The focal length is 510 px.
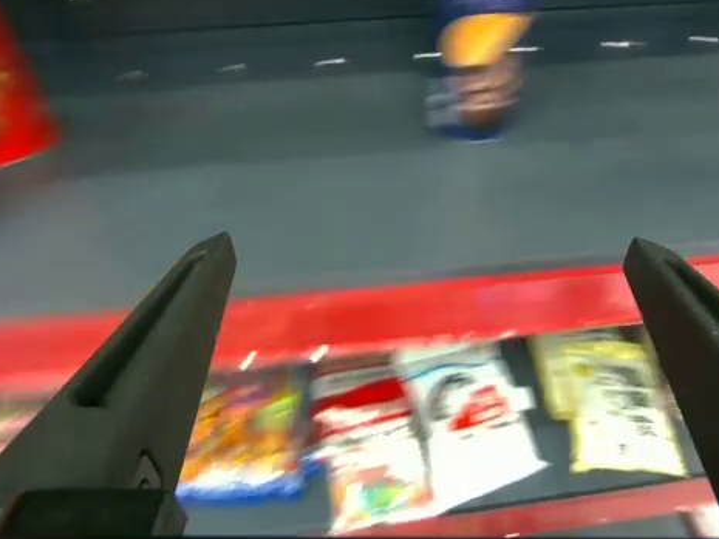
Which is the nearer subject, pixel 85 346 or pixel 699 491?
pixel 85 346

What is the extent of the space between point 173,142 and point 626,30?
45.8 centimetres

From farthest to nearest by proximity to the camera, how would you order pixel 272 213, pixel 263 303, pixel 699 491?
1. pixel 699 491
2. pixel 272 213
3. pixel 263 303

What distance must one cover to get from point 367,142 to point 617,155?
0.199 m

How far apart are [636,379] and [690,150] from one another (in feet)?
1.324

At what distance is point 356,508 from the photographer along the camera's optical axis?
0.601 meters

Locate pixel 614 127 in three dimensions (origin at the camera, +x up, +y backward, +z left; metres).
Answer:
(0.121, -0.419, -0.217)

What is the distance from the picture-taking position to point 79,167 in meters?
0.419

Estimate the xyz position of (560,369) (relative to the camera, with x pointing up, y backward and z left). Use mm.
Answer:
(-142, -696, -284)

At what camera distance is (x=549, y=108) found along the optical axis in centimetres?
44.8

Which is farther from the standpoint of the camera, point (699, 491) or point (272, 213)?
point (699, 491)

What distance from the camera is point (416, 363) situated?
2.244 ft

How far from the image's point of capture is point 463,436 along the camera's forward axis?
0.628 m

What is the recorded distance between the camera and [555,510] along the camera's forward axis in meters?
0.607

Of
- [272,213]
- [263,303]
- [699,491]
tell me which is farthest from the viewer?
[699,491]

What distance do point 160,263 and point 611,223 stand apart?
290mm

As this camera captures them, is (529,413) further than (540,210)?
Yes

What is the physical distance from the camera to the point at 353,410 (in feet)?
2.142

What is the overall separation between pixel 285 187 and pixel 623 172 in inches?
9.93

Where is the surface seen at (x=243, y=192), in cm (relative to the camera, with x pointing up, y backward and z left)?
(5.6, -37.7, 8.3)

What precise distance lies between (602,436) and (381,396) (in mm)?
287

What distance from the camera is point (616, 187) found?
353mm

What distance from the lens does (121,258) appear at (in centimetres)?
33.0
